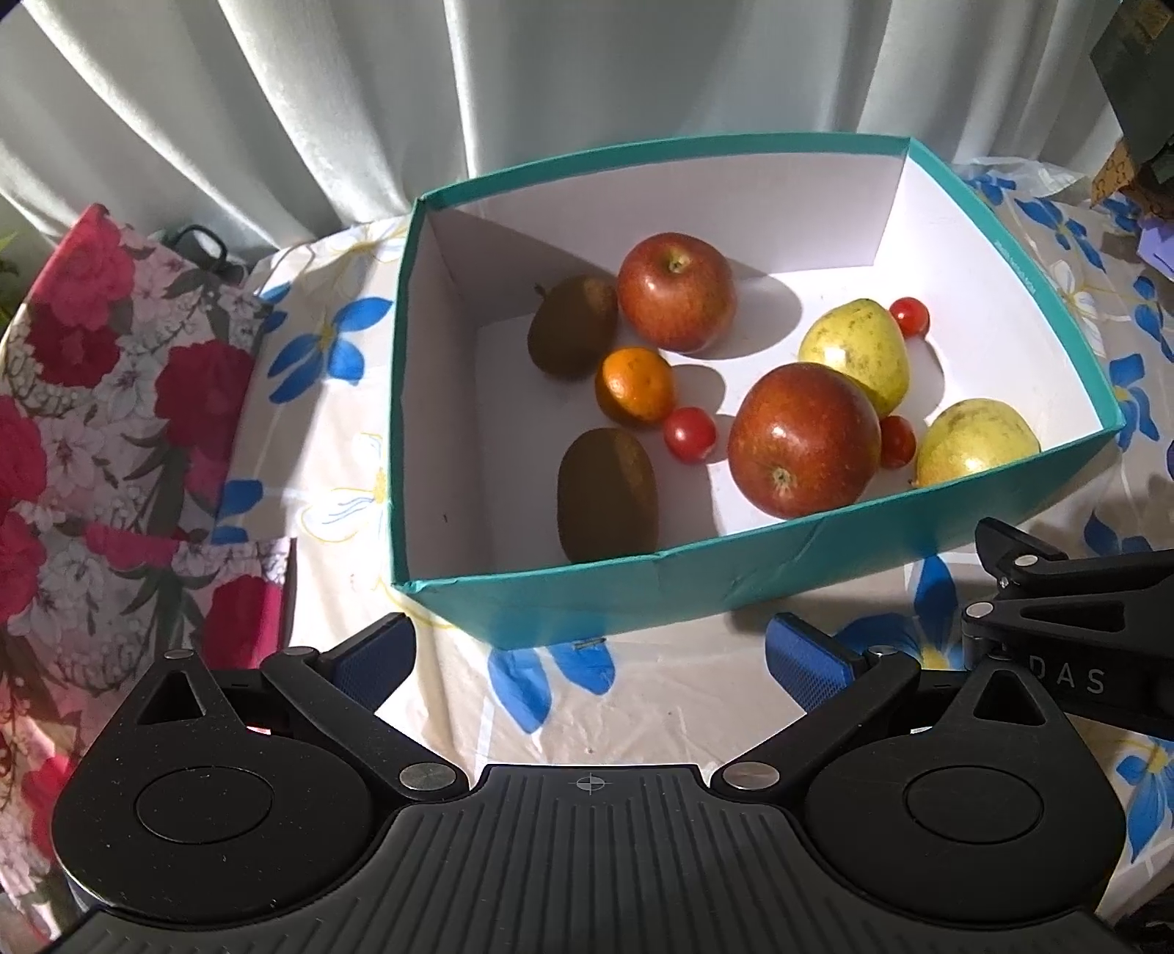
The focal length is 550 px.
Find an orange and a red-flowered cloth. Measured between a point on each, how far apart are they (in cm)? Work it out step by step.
Orange: pixel (633, 379), depth ≈ 25.9 cm
Red-flowered cloth: pixel (128, 349), depth ≈ 26.0 cm
Difference in the image plane ≈ 32.8 cm
Depth difference = 26.0 − 25.9 = 0.1 cm
Straight-line distance = √(difference in the image plane² + depth difference²) = √(32.8² + 0.1²) = 32.8 cm
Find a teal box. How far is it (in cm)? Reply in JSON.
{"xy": [817, 220], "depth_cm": 28.6}
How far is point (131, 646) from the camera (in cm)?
24.3
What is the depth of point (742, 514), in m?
0.260
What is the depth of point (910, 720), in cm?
8.1
